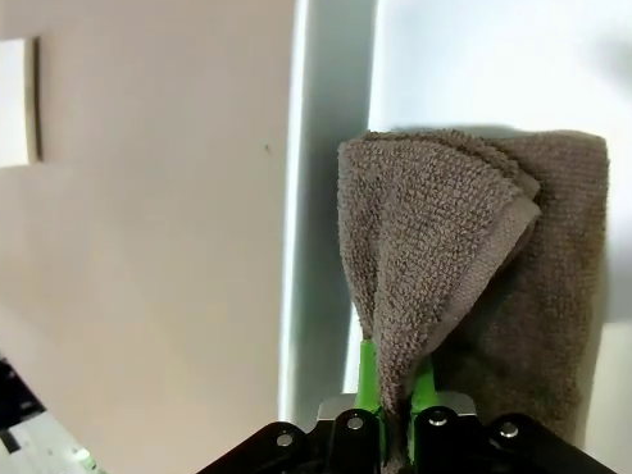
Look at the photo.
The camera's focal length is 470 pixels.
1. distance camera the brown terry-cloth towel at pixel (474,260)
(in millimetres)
115mm
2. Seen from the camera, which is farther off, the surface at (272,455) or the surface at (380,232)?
The surface at (380,232)
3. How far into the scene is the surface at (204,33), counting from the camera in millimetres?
197mm
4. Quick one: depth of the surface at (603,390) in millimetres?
129mm
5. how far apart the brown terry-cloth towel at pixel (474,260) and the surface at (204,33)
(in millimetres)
158mm
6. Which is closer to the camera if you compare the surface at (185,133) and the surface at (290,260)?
The surface at (290,260)
